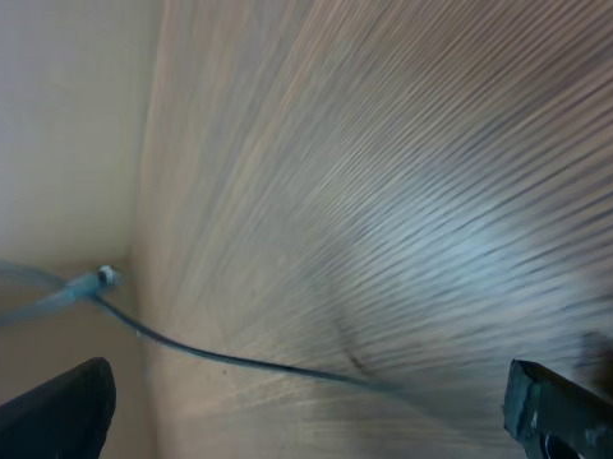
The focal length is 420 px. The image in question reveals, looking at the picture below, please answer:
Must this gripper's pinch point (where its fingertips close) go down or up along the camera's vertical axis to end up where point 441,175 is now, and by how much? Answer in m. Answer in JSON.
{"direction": "up", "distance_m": 0.051}

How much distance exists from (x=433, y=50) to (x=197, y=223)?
30.0 centimetres

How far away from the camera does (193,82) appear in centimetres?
35.0

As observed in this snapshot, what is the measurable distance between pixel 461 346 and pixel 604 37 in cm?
8.8

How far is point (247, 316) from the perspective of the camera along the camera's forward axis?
0.291 metres

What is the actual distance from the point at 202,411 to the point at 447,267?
0.400 m

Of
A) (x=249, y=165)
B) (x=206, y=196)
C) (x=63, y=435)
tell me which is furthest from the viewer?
(x=206, y=196)

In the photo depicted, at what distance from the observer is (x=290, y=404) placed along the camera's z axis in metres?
0.242

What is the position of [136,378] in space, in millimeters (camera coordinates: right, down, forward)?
(-359, 314, 879)

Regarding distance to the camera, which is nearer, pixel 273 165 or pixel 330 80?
pixel 330 80

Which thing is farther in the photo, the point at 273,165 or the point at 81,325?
the point at 81,325

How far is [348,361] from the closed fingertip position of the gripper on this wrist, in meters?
0.092

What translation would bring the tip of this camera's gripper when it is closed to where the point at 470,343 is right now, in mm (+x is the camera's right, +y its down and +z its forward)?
(47, -1, 27)

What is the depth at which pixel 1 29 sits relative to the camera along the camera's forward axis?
405 mm

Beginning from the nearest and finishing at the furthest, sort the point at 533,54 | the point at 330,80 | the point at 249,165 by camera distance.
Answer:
the point at 533,54, the point at 330,80, the point at 249,165

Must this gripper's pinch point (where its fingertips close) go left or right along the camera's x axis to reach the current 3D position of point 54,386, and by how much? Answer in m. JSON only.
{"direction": "left", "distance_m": 0.048}

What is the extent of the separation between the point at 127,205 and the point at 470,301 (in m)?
0.743

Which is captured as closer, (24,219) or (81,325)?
(24,219)

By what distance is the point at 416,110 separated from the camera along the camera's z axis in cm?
13.1

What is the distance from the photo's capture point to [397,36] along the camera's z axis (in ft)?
0.445

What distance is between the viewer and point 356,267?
169 mm

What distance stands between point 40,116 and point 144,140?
12.7 cm

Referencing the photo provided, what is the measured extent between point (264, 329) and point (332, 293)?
9.2 cm

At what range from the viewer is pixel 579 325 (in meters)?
0.094

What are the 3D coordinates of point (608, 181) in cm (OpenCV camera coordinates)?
(6.4, -1.0, 8.5)

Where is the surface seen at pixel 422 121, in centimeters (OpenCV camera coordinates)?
(3.7, -3.4, 13.0)

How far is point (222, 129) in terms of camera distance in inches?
11.70
